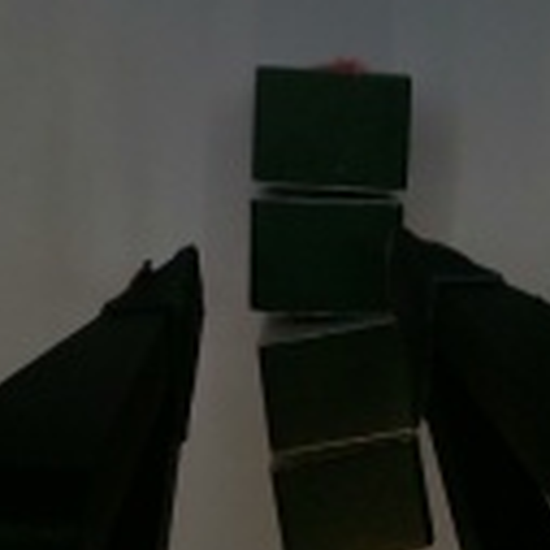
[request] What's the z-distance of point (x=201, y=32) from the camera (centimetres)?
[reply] Around 20.0 centimeters.
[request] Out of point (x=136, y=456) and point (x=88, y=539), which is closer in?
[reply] The closer one is point (x=88, y=539).
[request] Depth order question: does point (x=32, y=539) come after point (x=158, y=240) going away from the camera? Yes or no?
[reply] No.
